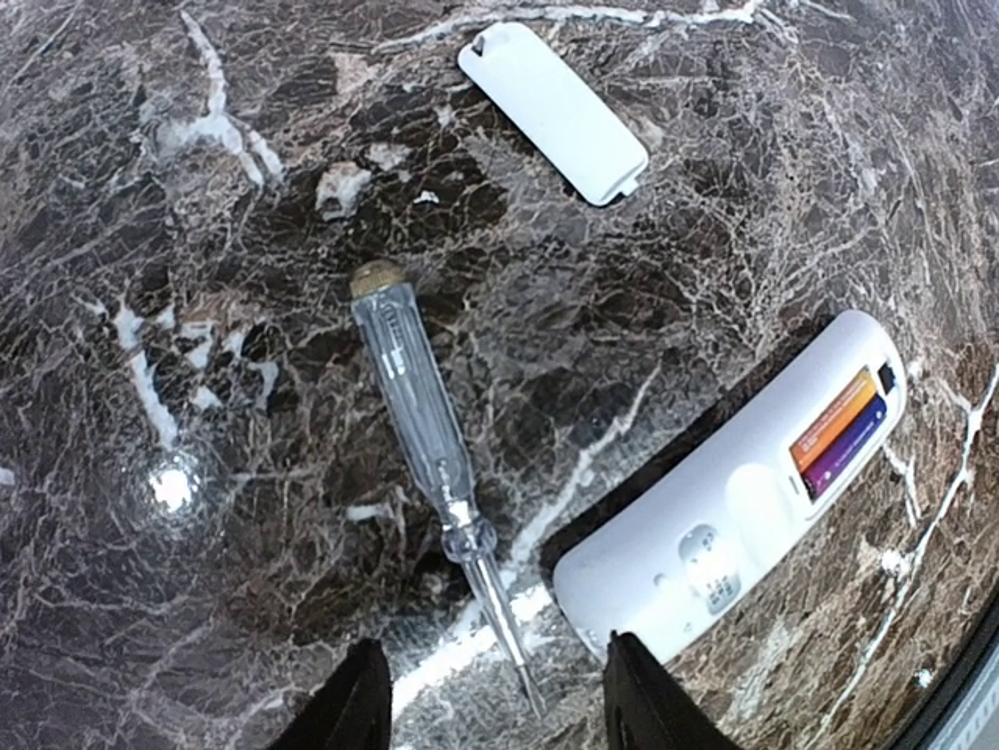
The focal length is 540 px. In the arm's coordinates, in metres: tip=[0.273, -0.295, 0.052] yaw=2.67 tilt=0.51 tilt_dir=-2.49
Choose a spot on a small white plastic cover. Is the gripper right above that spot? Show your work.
Small white plastic cover: at (584, 139)
Where the gripper would land: (460, 590)
Offset right in the image ≈ 0.036 m
Offset up in the image ≈ 0.123 m
Image right, in the arm's axes = (cos(yaw), sin(yaw)) = (cos(2.67), sin(2.67)) = (-0.891, 0.454)
Image up, in the arm's axes = (-sin(yaw), cos(yaw)) = (-0.454, -0.891)
Move = offset right × image right + offset up × image up = 0.036 × (-0.891, 0.454) + 0.123 × (-0.454, -0.891) = (-0.088, -0.093) m
Target = tip + move = (0.273, -0.295) + (-0.088, -0.093) = (0.185, -0.388) m
Distance to move = √((-0.088)² + (-0.093)²) = 0.128 m
Lined up (within 0.02 m)? 0.128 ≥ 0.02, so no
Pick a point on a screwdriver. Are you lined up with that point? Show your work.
Screwdriver: at (386, 313)
Where the gripper would land: (460, 590)
Offset right in the image ≈ -0.018 m
Offset up in the image ≈ 0.071 m
Image right, in the arm's axes = (cos(yaw), sin(yaw)) = (cos(2.67), sin(2.67)) = (-0.891, 0.454)
Image up, in the arm's axes = (-sin(yaw), cos(yaw)) = (-0.454, -0.891)
Move = offset right × image right + offset up × image up = -0.018 × (-0.891, 0.454) + 0.071 × (-0.454, -0.891) = (-0.016, -0.071) m
Target = tip + move = (0.273, -0.295) + (-0.016, -0.071) = (0.257, -0.366) m
Distance to move = √((-0.016)² + (-0.071)²) = 0.073 m
Lined up (within 0.02 m)? 0.073 ≥ 0.02, so no
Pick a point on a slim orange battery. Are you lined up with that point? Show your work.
Slim orange battery: at (854, 397)
Where the gripper would land: (460, 590)
Offset right in the image ≈ 0.119 m
Offset up in the image ≈ 0.047 m
Image right, in the arm's axes = (cos(yaw), sin(yaw)) = (cos(2.67), sin(2.67)) = (-0.891, 0.454)
Image up, in the arm's axes = (-sin(yaw), cos(yaw)) = (-0.454, -0.891)
Move = offset right × image right + offset up × image up = 0.119 × (-0.891, 0.454) + 0.047 × (-0.454, -0.891) = (-0.127, 0.012) m
Target = tip + move = (0.273, -0.295) + (-0.127, 0.012) = (0.146, -0.283) m
Distance to move = √((-0.127)² + 0.012²) = 0.128 m
Lined up (within 0.02 m)? 0.128 ≥ 0.02, so no
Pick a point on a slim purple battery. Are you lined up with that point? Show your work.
Slim purple battery: at (820, 475)
Where the gripper would land: (460, 590)
Offset right in the image ≈ 0.103 m
Offset up in the image ≈ 0.025 m
Image right, in the arm's axes = (cos(yaw), sin(yaw)) = (cos(2.67), sin(2.67)) = (-0.891, 0.454)
Image up, in the arm's axes = (-sin(yaw), cos(yaw)) = (-0.454, -0.891)
Move = offset right × image right + offset up × image up = 0.103 × (-0.891, 0.454) + 0.025 × (-0.454, -0.891) = (-0.103, 0.024) m
Target = tip + move = (0.273, -0.295) + (-0.103, 0.024) = (0.170, -0.271) m
Distance to move = √((-0.103)² + 0.024²) = 0.106 m
Lined up (within 0.02 m)? 0.106 ≥ 0.02, so no
